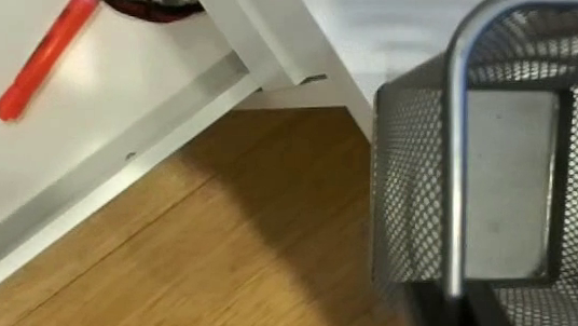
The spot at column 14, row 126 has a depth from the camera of 25.6 inches.
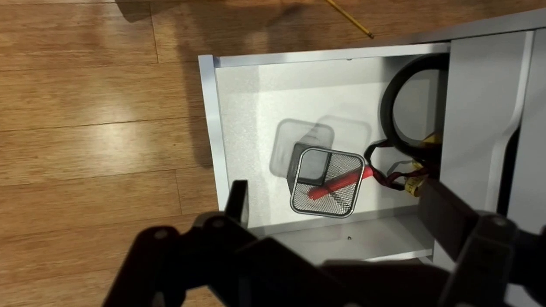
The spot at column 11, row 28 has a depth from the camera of 28.7 inches.
